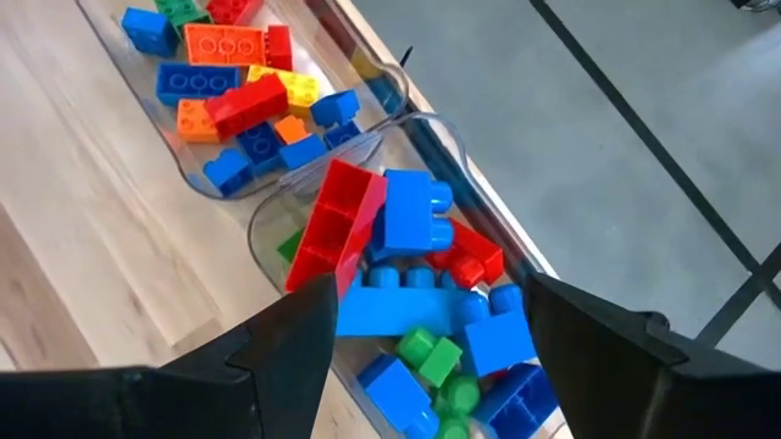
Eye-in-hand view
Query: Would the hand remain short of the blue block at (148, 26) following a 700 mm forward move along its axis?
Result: nope
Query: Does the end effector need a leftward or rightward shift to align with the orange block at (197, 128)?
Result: left
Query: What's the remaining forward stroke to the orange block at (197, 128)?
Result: about 24.8 cm
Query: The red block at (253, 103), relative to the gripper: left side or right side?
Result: left
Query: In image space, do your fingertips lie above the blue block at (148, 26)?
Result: nope
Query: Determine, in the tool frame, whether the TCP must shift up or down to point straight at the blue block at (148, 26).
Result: up
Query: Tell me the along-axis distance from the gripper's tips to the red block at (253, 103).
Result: about 23.5 cm
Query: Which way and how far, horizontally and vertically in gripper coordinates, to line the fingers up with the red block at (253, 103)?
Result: left: 12.7 cm; up: 3.2 cm
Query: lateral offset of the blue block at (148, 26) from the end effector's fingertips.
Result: left: 22.6 cm
